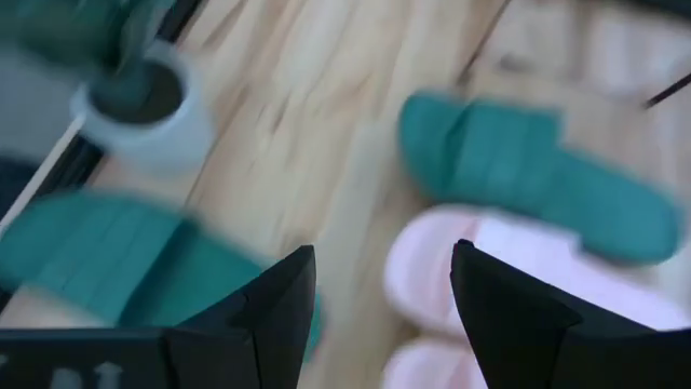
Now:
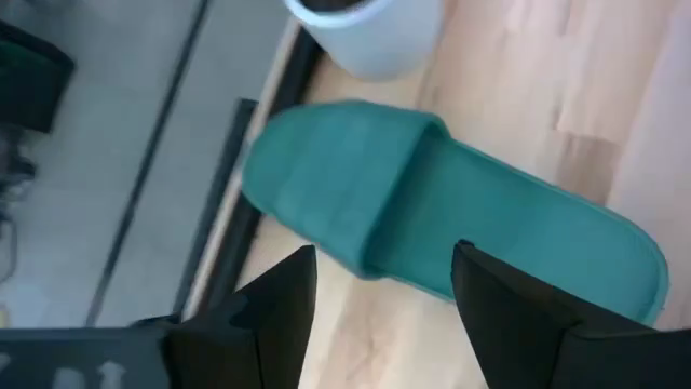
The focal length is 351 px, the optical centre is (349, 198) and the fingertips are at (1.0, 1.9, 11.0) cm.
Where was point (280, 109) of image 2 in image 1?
[53, 191]
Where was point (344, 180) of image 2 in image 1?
[110, 259]
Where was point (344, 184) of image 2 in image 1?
[109, 261]
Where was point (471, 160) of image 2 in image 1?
[216, 249]
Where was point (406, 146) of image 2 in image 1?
[165, 236]
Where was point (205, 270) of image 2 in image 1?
out of view
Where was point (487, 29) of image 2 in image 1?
[244, 153]
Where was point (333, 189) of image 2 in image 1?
[99, 264]
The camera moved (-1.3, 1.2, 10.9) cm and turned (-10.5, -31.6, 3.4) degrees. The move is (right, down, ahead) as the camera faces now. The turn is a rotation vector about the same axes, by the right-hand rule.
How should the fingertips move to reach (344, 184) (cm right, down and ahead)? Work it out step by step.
In image 1: (109, 261)
Lens distortion: small, but there's too little parallax to triangulate reliably
Estimated depth ≈ 20.1 cm
Right of the camera = (x - centre x) · depth / focal length = (344 - 349) · 20.1 / 351 = -0.3 cm
Down from the camera = (y - centre y) · depth / focal length = (184 - 198) · 20.1 / 351 = -0.8 cm
Offset = (right, down, depth) - fingertips = (-0.3, -0.8, 20.1) - (1.0, 1.9, 11.0) = (-1.3, -2.7, 9.1) cm
Between the fingers? no
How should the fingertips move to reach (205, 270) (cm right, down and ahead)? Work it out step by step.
In image 1: out of view, so can't triangulate
Estimated depth ≈ 28.7 cm
Right of the camera = (x - centre x) · depth / focal length = (205 - 349) · 28.7 / 351 = -11.8 cm
Down from the camera = (y - centre y) · depth / focal length = (270 - 198) · 28.7 / 351 = 5.9 cm
Offset = (right, down, depth) - fingertips = (-11.8, 5.9, 28.7) - (1.0, 1.9, 11.0) = (-12.8, 4.0, 17.7) cm
Between the fingers? no
